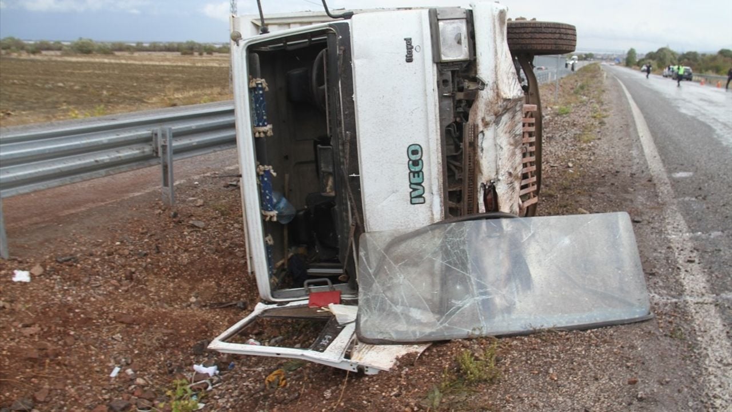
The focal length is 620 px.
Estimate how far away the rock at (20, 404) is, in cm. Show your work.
Edges: (10, 406), (34, 406)
Actual size ~ 13.5 cm
Apparent size = 34 - 10 = 24 px
Depth = focal length * actual size / apparent size = 620 * 13.5 / 24 = 348.8 cm
